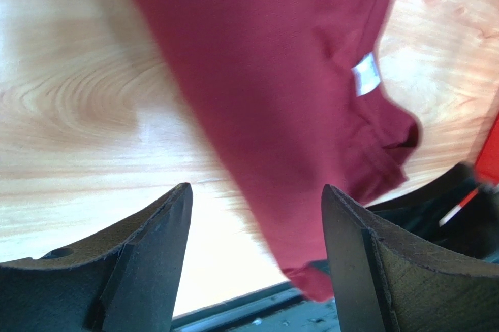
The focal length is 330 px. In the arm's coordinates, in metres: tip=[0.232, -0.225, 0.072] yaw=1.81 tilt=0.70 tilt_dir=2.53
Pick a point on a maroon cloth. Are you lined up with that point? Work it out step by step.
Maroon cloth: pixel (266, 30)
Going straight down, the gripper lands at: (200, 145)
Error right in the image: about 0.038 m
Error up in the image: about 0.064 m
Image right, in the arm's axes = (cos(yaw), sin(yaw)) = (cos(1.81), sin(1.81)) = (-0.237, 0.972)
Image up, in the arm's axes = (-sin(yaw), cos(yaw)) = (-0.972, -0.237)
Move = error right * image right + error up * image up = 0.038 * (-0.237, 0.972) + 0.064 * (-0.972, -0.237) = (-0.071, 0.022) m
Goal = tip + move = (0.232, -0.225) + (-0.071, 0.022) = (0.161, -0.203) m
Length of the move = sqrt((-0.071)^2 + 0.022^2) = 0.074 m
Lined up (within 0.02 m)? 0.074 >= 0.02, so no
